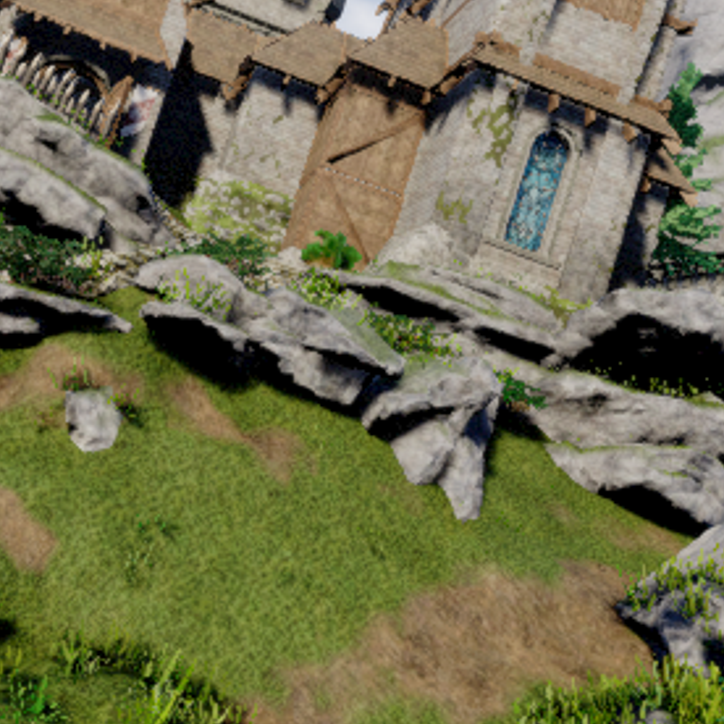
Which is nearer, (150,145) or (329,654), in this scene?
(329,654)

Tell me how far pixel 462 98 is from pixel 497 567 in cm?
1640

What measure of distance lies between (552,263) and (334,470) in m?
13.7

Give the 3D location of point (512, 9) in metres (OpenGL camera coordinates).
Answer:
(4.42, 10.93, -26.96)

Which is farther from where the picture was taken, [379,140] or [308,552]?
[379,140]

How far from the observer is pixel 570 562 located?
1732 centimetres

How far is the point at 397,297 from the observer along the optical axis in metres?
24.1

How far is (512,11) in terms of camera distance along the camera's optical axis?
2696 cm

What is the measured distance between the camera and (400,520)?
15680 mm

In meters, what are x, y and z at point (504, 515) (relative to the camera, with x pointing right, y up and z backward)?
(2.69, -3.05, -17.78)

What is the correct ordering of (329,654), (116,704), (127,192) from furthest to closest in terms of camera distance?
1. (127,192)
2. (329,654)
3. (116,704)

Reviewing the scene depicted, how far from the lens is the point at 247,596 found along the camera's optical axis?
494 inches

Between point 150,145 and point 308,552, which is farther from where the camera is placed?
point 150,145

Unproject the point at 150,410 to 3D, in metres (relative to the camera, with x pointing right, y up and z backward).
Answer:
(-3.80, -0.86, -14.51)

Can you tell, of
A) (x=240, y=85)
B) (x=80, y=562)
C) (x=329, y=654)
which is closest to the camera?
(x=80, y=562)

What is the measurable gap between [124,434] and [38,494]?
221 cm

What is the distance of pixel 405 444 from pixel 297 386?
7.96ft

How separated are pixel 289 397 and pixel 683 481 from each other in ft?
31.3

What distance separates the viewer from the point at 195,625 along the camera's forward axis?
11.7 metres

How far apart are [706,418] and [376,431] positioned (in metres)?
8.92

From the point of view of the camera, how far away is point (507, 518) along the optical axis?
17726 mm

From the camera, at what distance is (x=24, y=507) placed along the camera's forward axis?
11678 mm

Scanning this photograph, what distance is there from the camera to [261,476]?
14.6 meters
